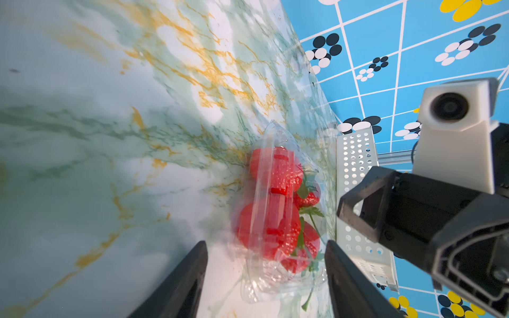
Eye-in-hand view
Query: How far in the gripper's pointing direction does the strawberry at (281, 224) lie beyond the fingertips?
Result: 2.5 cm
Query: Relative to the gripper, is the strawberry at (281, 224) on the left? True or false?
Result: false
